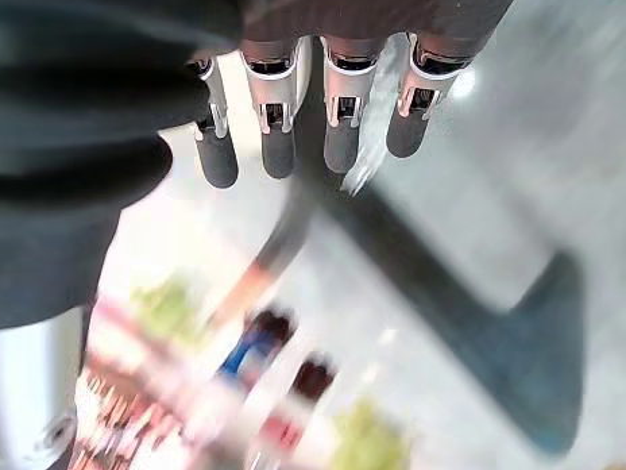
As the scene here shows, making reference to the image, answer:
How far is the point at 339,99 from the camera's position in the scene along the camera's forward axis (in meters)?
0.149

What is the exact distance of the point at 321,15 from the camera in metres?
0.080

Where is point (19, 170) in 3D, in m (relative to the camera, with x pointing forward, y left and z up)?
(0.045, 0.031, 0.007)

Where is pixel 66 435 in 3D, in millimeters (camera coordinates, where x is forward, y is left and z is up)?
(63, 37, -31)

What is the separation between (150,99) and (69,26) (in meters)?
0.013

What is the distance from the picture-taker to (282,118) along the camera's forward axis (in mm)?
147

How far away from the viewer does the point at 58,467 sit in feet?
0.204

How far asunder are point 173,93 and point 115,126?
11mm

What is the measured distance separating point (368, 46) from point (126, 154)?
0.076m

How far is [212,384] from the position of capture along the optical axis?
0.582 metres

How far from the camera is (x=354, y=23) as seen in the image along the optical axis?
3.32 inches

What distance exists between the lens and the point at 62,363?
0.185ft

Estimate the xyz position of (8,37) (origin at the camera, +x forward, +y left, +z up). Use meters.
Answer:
(0.039, 0.027, 0.018)

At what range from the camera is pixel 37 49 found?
1.63 inches

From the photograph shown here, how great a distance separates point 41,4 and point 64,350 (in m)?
0.041

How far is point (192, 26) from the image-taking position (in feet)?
0.179

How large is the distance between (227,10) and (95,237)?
0.034 metres

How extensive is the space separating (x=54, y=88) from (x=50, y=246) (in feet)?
0.058
